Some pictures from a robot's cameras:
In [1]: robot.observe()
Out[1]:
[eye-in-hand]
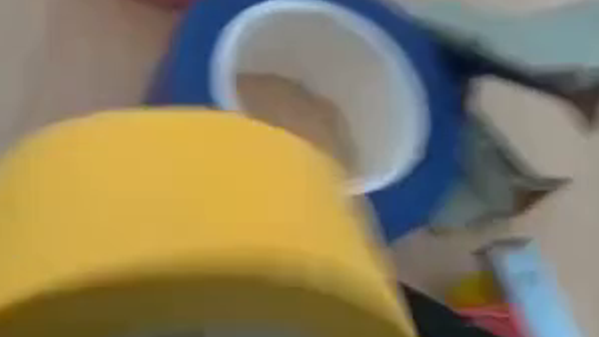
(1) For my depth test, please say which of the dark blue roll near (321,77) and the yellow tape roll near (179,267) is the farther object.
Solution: the dark blue roll
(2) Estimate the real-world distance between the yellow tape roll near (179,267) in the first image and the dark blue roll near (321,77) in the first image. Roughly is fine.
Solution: 94 mm
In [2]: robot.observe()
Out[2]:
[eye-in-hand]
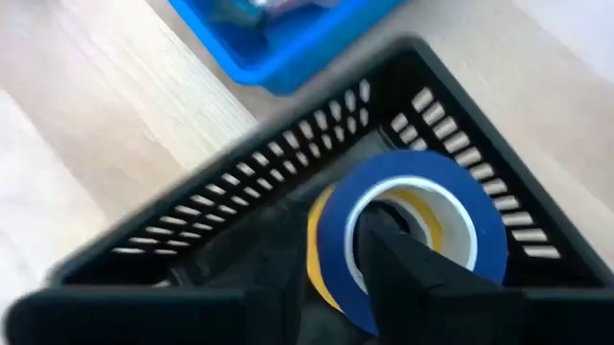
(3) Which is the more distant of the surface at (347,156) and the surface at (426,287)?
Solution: the surface at (347,156)
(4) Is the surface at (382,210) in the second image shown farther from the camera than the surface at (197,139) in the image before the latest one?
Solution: yes
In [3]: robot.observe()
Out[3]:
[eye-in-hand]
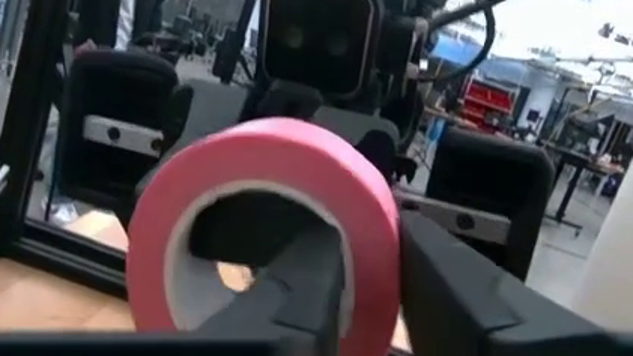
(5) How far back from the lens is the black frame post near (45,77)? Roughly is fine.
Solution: 522 mm
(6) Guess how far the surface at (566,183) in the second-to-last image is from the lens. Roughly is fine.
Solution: 150 mm
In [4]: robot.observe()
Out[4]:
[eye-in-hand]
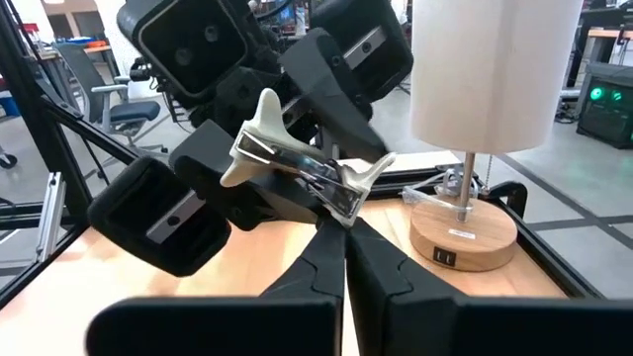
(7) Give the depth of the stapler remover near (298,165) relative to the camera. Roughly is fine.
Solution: 116 mm
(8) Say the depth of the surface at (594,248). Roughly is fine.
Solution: 1653 mm
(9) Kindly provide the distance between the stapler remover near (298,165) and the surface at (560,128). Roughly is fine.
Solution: 4067 mm
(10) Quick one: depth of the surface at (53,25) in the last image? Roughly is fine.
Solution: 4169 mm
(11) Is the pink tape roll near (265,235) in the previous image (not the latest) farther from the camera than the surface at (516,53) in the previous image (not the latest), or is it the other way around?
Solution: the surface at (516,53) in the previous image (not the latest)
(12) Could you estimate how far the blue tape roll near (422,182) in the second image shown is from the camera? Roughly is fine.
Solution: 103 mm
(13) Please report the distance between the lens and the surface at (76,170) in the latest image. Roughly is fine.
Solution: 566 mm
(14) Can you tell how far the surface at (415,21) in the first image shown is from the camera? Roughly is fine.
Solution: 147 mm
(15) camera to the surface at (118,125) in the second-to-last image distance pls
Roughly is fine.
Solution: 195 mm
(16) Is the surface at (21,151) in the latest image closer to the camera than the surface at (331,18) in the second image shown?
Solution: no
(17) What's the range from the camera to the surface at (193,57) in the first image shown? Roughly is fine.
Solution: 117 mm
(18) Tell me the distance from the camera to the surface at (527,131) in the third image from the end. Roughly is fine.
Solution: 154 mm
